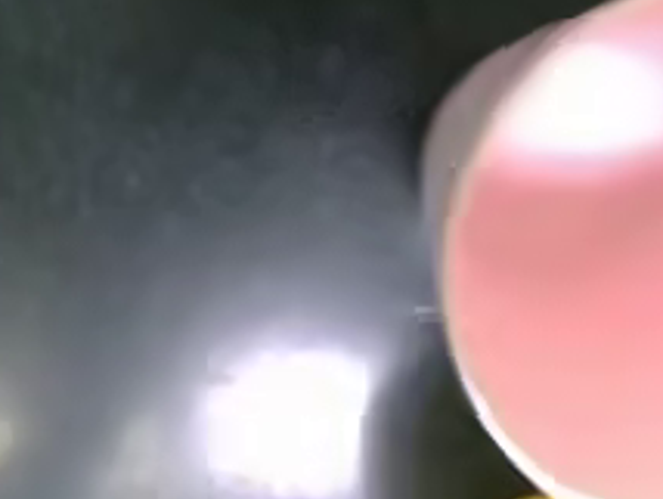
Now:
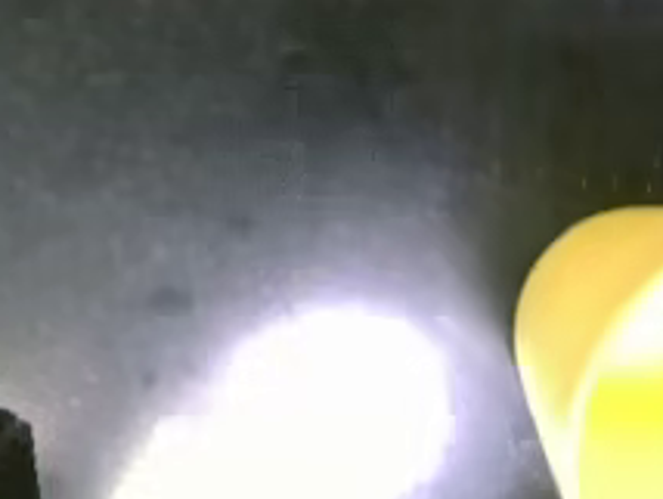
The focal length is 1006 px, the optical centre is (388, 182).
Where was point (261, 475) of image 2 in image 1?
out of view
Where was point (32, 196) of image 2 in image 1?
out of view
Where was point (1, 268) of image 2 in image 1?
out of view
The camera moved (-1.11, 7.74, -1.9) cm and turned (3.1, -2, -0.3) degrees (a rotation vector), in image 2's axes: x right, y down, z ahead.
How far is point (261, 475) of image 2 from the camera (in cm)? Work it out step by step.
Match in image 1: out of view, so can't triangulate
Estimated depth ≈ 23.1 cm
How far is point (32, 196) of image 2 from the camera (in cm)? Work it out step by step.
Match in image 1: out of view, so can't triangulate
Estimated depth ≈ 21.9 cm
